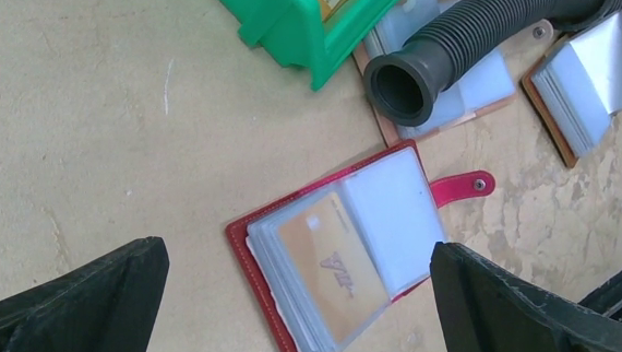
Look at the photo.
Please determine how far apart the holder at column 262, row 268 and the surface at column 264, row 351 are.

Close to 2.1 in.

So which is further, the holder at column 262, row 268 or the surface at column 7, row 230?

The holder at column 262, row 268, it's more distant.

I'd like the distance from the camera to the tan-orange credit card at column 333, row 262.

I'd estimate 12.2 in.

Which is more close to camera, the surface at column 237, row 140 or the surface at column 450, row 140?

The nearer one is the surface at column 237, row 140.

